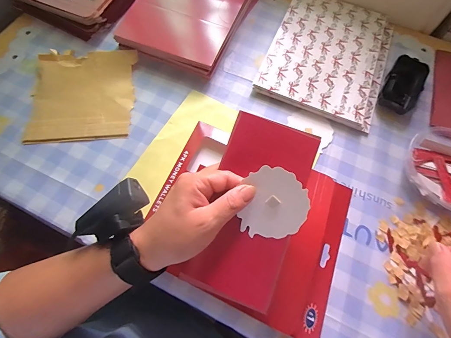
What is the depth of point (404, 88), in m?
0.42
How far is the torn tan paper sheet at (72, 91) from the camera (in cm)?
42.0
